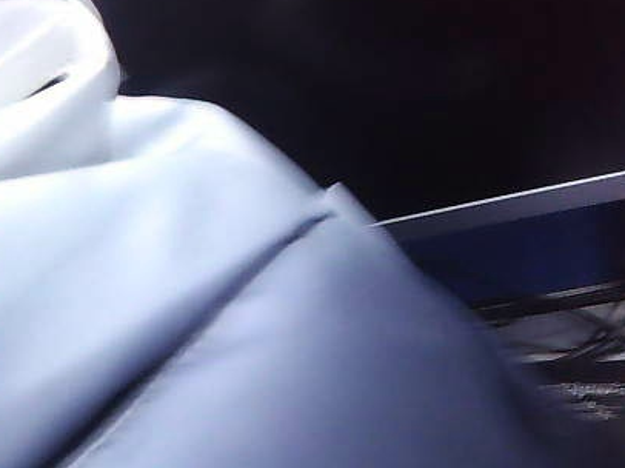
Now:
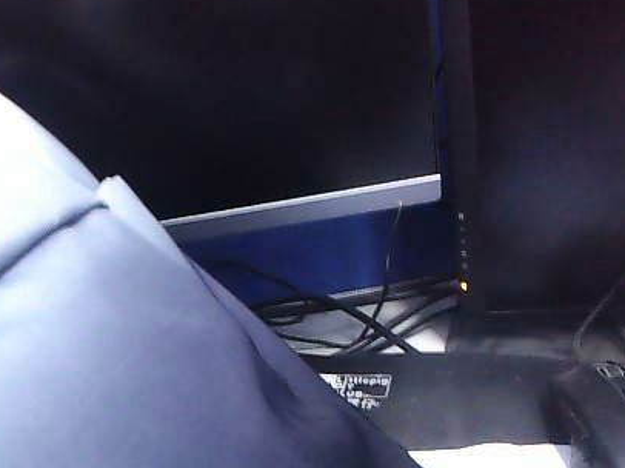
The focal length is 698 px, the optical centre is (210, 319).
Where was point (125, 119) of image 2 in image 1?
[330, 122]
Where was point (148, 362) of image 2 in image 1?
[389, 377]
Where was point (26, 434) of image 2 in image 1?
[276, 449]
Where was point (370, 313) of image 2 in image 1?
[601, 314]
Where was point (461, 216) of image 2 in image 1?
out of view
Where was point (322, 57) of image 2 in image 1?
[549, 39]
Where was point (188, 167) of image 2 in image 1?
[396, 166]
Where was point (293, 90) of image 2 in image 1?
[514, 76]
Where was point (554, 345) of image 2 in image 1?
out of view
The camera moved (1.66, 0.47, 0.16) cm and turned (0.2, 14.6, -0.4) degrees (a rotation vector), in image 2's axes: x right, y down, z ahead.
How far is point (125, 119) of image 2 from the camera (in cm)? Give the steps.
In image 1: (330, 122)
Lens distortion: small
Corrected for the turn = (330, 122) rotated by (-0.2, -14.6, 0.4) degrees = (152, 127)
Disparity in x = 152 - 125 = 27 px
Pixels from centre = 152 - 210 = -58 px
Depth = (focal length × move right - pixels from centre × move ahead) / disparity = (698 × 1.66 - (-58) × 0.16) / 27 = (1158.68 - (-9.28)) / 27 = 1167.96 / 27 = 43.3 cm
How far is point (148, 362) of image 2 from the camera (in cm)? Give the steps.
In image 1: (389, 377)
Lens distortion: small
Corrected for the turn = (389, 377) rotated by (-0.2, -14.6, 0.4) degrees = (207, 378)
Disparity in x = 207 - 148 = 59 px
Pixels from centre = 207 - 210 = -3 px
Depth = (focal length × move right - pixels from centre × move ahead) / disparity = (698 × 1.66 - (-3) × 0.16) / 59 = (1158.68 - (-0.48)) / 59 = 1159.16 / 59 = 19.6 cm
